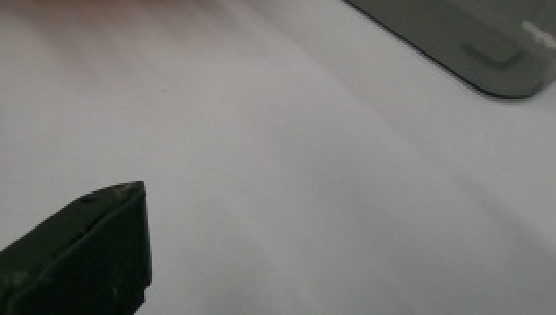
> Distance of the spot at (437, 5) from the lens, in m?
About 0.224 m
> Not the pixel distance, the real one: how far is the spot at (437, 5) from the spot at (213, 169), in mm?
About 145 mm
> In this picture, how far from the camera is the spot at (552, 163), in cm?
About 16.0 cm
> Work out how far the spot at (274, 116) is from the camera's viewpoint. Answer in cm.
About 18.6 cm
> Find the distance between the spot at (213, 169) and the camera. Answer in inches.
About 6.7 in
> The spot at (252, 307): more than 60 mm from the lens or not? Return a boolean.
True
